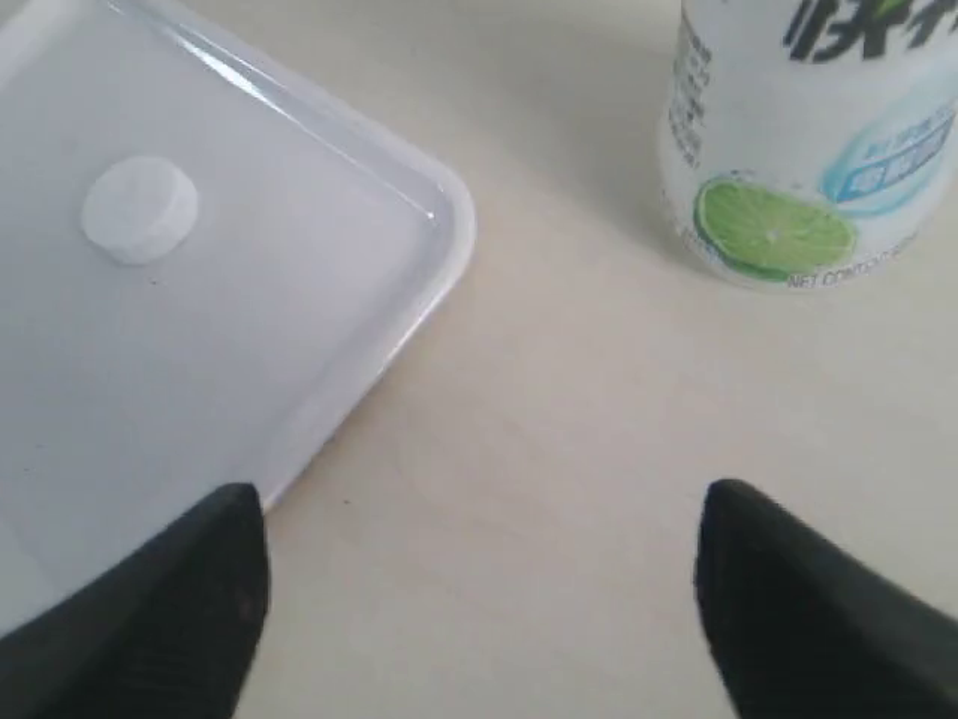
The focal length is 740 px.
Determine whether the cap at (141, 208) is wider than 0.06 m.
No.
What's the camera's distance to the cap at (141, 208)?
Roughly 26.7 cm.
